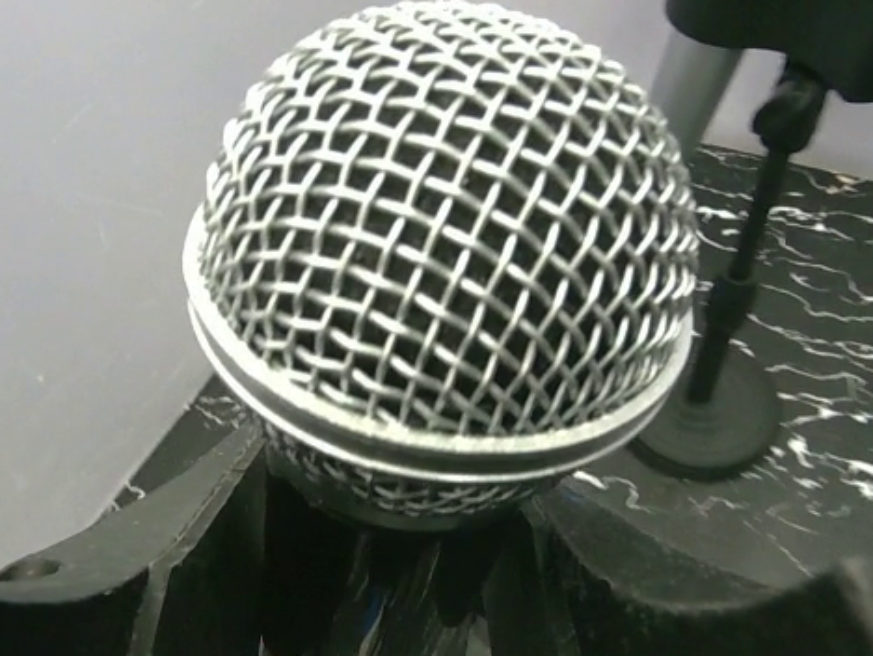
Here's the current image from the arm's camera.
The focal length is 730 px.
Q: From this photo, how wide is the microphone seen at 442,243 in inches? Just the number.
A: 2.3
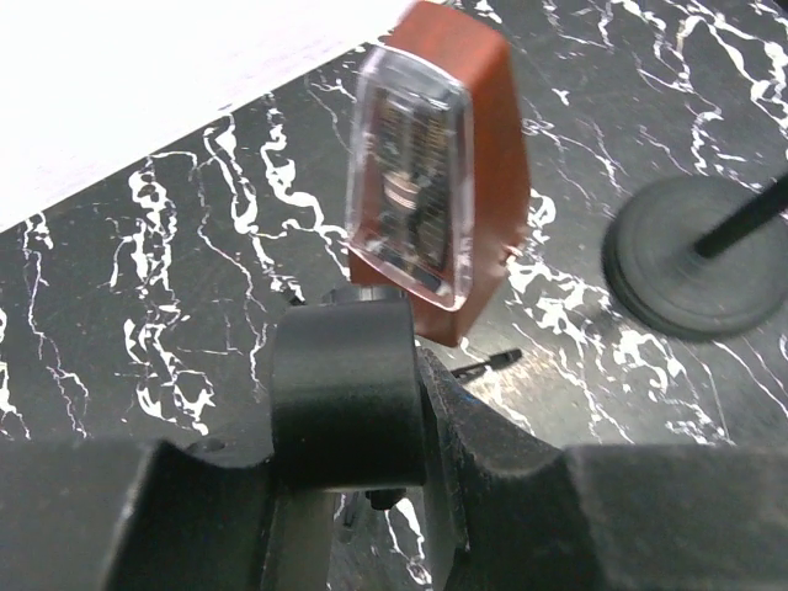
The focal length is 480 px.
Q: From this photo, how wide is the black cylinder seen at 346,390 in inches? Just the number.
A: 1.1
